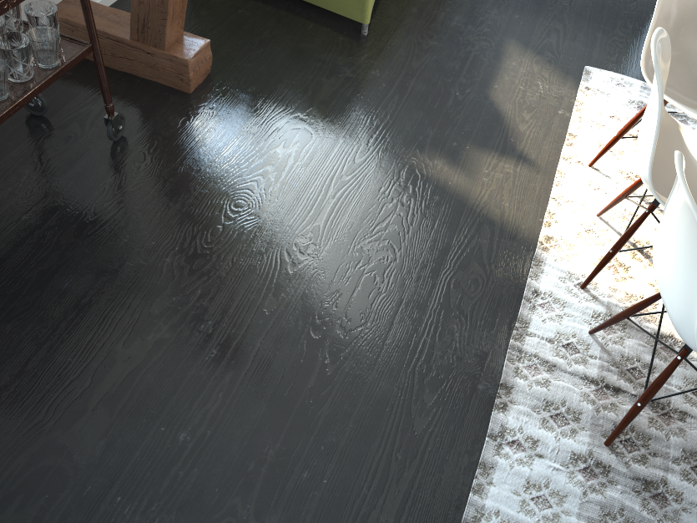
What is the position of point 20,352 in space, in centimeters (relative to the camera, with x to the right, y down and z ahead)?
(-88, 24, 203)

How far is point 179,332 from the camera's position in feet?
6.98

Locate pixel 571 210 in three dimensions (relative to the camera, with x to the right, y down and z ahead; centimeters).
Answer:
(82, -18, 268)

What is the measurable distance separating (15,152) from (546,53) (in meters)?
2.32

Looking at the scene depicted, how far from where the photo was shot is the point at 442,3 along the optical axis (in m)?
3.63

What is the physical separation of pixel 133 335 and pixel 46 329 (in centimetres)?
24

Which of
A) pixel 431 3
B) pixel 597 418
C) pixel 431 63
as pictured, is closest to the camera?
pixel 597 418

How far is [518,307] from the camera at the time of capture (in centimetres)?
234

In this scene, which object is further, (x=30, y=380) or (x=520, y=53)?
(x=520, y=53)

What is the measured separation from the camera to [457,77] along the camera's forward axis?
10.5 ft

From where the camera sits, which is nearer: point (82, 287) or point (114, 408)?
point (114, 408)

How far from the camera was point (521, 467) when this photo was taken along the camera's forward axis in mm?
1955

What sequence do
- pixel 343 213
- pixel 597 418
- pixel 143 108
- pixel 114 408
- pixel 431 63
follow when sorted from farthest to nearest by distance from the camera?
1. pixel 431 63
2. pixel 143 108
3. pixel 343 213
4. pixel 597 418
5. pixel 114 408

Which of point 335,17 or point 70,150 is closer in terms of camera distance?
point 70,150

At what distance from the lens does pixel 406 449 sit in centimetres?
196

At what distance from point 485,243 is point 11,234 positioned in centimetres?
152

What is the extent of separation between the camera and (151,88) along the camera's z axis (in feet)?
9.46

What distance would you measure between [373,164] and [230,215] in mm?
590

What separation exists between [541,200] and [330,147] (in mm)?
809

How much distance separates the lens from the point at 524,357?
2.20m

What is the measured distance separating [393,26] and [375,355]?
6.16ft

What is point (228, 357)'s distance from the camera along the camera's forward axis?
2.09 meters

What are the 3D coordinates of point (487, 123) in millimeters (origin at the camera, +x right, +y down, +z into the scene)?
(570, -565, 2994)
